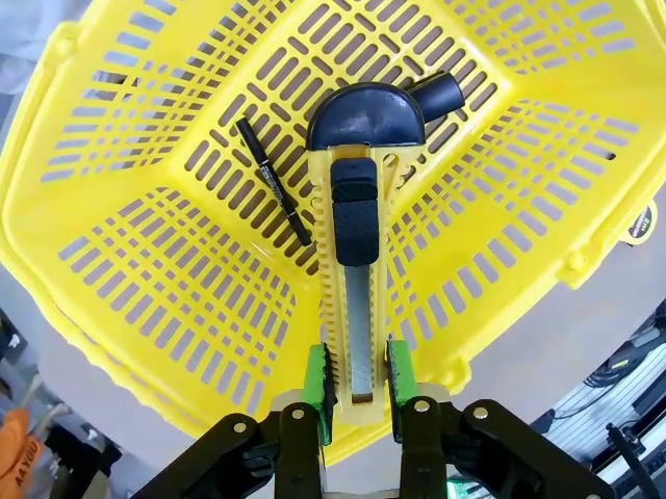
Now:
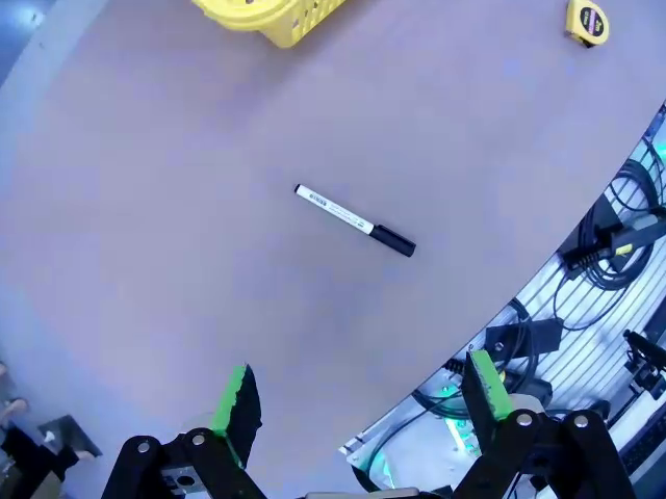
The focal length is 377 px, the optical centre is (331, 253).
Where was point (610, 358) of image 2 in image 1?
[596, 428]
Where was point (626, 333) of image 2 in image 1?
[608, 427]
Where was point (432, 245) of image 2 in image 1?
hidden
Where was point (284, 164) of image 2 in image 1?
hidden
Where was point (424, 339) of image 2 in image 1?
hidden
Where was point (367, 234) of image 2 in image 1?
hidden
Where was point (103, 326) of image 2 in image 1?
[169, 456]
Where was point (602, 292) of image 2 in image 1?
[592, 389]
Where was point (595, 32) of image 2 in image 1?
[640, 233]
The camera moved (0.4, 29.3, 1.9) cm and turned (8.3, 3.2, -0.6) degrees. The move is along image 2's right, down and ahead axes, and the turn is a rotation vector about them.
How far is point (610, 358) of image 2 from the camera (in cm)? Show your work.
Match in image 1: (596, 428)
Lens distortion: too large to triangulate
Depth: about 59.9 cm
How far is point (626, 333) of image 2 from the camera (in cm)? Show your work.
Match in image 1: (608, 427)
Lens distortion: too large to triangulate
Depth: about 50.3 cm
